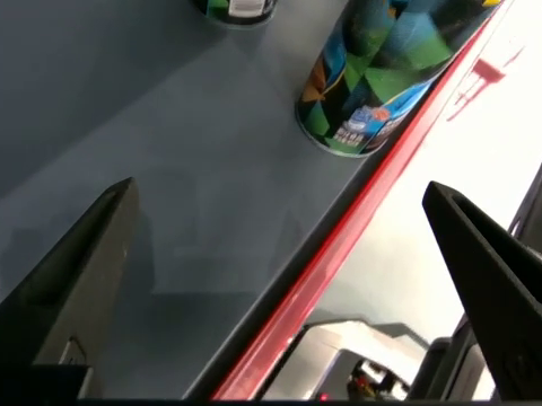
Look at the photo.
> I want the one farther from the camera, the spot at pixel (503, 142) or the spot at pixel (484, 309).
spot at pixel (503, 142)
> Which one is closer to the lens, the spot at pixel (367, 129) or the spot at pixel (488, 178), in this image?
spot at pixel (367, 129)
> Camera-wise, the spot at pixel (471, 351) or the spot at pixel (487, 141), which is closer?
spot at pixel (471, 351)
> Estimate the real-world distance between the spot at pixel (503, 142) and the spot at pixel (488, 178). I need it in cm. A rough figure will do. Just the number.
19
